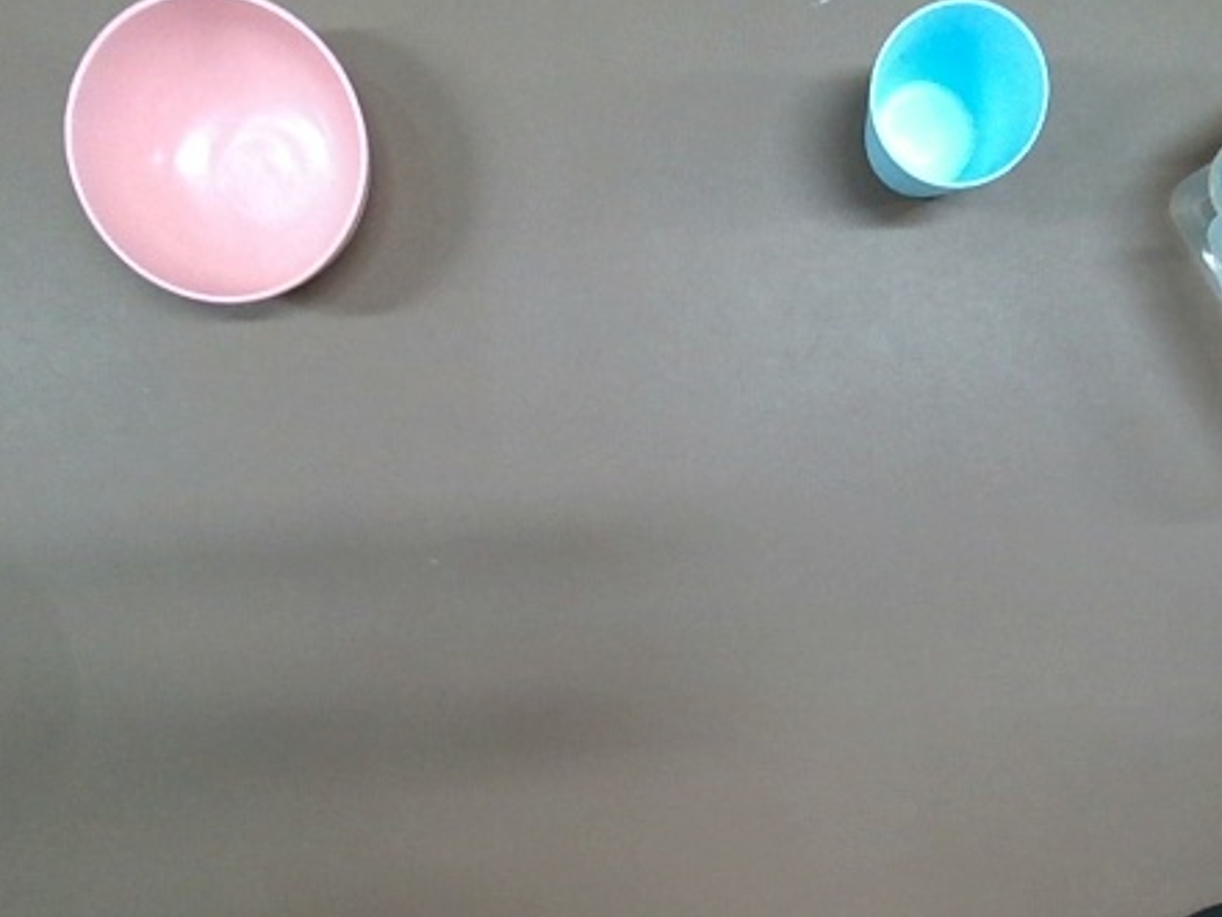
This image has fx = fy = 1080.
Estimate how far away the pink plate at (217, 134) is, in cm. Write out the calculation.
Actual span ~ 13.6 cm
Opposite edges: (86, 209), (348, 78)
Span in the image = sqrt((348 - 86)**2 + (209 - 78)**2) = 293 px
Distance from the camera = focal length * actual span / span in the image = 1080 * 13.6 / 293 = 50.1 cm
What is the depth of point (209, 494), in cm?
56.3
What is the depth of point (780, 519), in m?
0.571
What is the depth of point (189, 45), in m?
0.497
